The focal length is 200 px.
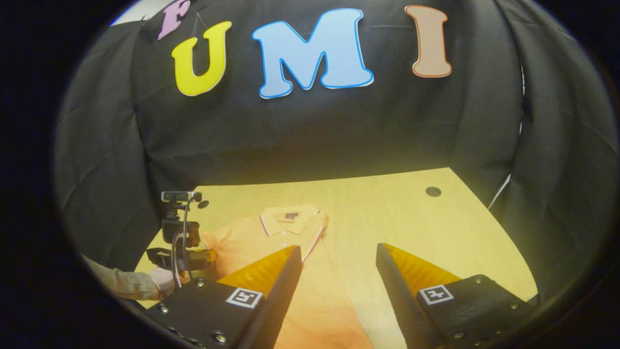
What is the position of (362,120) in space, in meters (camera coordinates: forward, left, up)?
(0.566, -0.165, 0.197)

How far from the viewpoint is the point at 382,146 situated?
60.4 cm

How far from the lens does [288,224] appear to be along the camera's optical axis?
1.665 ft

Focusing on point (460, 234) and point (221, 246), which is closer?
point (460, 234)

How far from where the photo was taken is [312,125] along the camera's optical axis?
60.4 cm

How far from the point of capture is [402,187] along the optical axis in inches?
22.29

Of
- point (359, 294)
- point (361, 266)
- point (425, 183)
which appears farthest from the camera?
point (425, 183)

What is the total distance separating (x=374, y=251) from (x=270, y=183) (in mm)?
510

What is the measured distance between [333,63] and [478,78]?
513 mm

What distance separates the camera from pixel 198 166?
778 millimetres

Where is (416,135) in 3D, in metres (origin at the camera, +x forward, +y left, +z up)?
(0.560, -0.363, 0.152)

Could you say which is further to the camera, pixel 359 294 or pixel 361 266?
pixel 361 266

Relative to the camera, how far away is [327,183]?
68.2 centimetres

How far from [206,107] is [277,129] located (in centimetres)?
32.3

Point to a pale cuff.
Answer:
(135, 284)

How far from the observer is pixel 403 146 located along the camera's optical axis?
591mm

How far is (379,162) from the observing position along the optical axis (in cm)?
63.9

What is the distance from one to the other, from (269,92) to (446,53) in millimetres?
615
